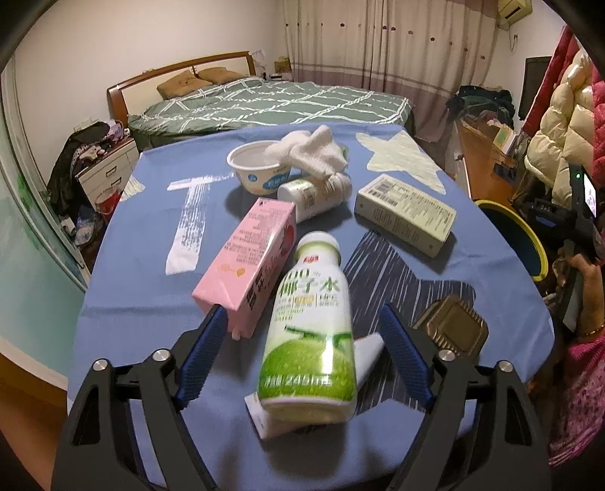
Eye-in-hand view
Please report the distance between the lens and pixel (303, 386). Answer in a sentence.
=> I'd estimate 9.1 cm.
What's the camera's distance to the small bottle at (306, 196)? Tell me briefly.
=> Approximately 24.4 cm.
Locate a white box and estimate the distance from the camera (centimetres).
=> (407, 215), 23.7 cm
Locate the crumpled white cloth with one point.
=> (306, 151)
How far off is pixel (379, 199) from whoever took this picture? Tell me briefly.
=> Looks like 25.5 cm.
